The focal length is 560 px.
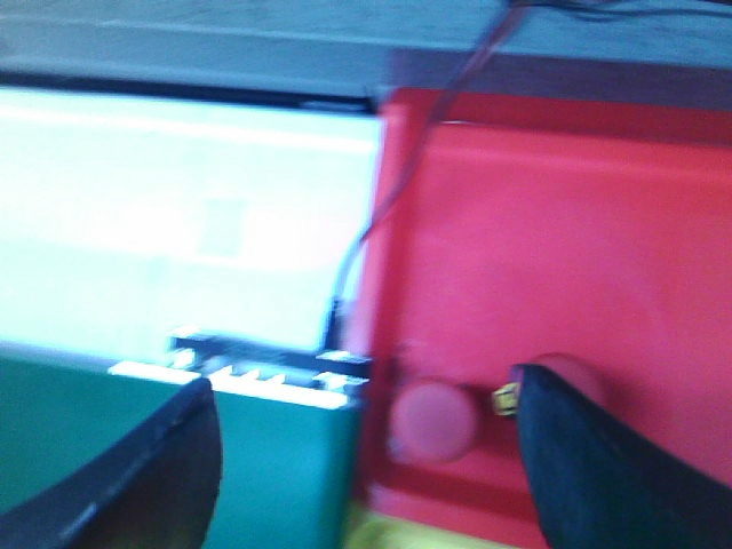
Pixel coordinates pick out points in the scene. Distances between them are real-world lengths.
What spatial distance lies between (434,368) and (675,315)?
138mm

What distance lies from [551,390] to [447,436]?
0.524 ft

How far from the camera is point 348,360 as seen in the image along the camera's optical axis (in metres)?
0.271

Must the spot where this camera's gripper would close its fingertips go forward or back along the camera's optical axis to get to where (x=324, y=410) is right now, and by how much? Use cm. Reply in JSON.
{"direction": "forward", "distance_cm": 15.1}

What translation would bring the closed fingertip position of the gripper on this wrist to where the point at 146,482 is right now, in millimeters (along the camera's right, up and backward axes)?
(-34, 0, 35)

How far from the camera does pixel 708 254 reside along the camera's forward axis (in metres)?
0.323

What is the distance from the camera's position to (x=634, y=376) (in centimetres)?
31.6

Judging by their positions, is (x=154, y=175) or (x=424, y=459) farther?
(x=154, y=175)

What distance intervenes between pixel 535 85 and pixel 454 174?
8.2cm

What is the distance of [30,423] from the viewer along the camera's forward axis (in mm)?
287

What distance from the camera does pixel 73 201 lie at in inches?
15.42

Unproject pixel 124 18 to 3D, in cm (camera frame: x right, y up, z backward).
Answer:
(-12.7, 12.9, -30.2)

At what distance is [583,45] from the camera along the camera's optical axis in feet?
0.856

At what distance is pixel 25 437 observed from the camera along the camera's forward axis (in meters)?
0.286

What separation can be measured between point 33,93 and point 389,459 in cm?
36.0

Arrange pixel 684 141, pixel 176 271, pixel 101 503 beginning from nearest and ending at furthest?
1. pixel 101 503
2. pixel 684 141
3. pixel 176 271

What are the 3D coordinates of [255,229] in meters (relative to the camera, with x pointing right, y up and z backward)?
(-0.070, 0.021, -0.367)

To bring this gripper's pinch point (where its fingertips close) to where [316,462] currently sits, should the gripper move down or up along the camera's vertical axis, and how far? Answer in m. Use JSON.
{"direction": "down", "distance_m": 0.062}

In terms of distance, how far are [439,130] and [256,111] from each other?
12.6 cm

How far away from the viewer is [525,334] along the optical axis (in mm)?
330

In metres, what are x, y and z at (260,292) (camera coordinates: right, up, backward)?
(-0.065, -0.020, -0.358)

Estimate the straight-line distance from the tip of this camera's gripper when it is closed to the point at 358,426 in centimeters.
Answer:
16.4

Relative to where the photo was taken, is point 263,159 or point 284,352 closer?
point 284,352

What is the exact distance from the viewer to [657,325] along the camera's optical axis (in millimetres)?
320

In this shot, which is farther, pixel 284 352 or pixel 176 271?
pixel 176 271

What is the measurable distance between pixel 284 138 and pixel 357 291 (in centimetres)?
12.5

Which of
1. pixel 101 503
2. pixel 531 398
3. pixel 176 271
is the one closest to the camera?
pixel 101 503
